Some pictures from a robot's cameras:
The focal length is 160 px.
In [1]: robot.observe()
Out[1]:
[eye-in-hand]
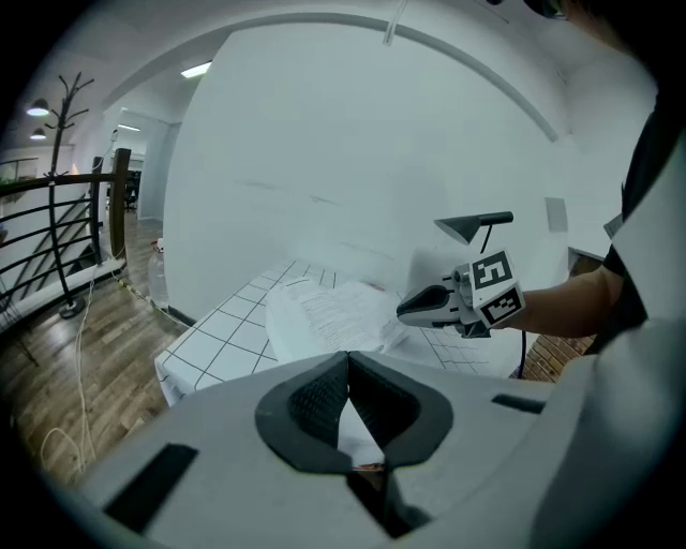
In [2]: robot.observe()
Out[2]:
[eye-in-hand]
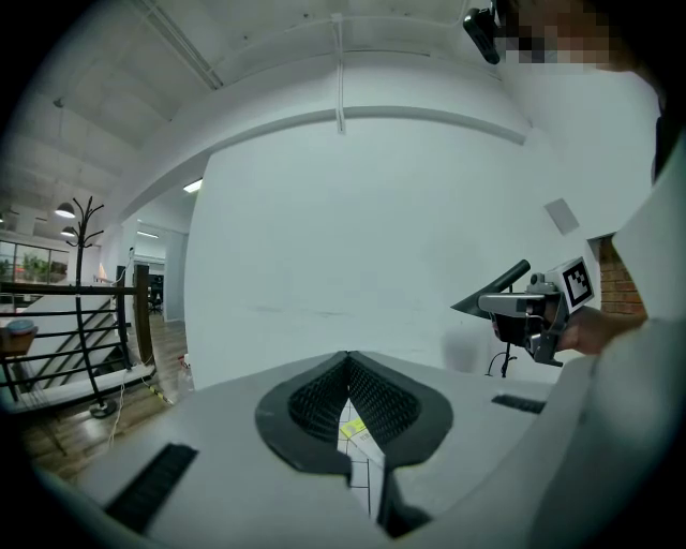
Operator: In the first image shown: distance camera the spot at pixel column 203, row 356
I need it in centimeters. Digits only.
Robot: 19.4
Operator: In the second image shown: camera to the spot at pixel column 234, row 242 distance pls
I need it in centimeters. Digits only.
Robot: 78.3
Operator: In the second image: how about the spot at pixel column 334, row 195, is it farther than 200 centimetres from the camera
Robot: no
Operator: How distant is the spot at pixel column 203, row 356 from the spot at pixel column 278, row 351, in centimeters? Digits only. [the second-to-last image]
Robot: 13.0
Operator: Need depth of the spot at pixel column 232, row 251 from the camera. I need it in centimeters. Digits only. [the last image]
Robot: 78.1
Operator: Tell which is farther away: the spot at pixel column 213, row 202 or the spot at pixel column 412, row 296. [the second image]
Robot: spot at pixel column 213, row 202
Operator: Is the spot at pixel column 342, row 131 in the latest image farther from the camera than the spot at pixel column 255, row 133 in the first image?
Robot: yes
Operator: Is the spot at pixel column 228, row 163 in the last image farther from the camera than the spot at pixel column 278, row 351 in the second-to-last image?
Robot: yes
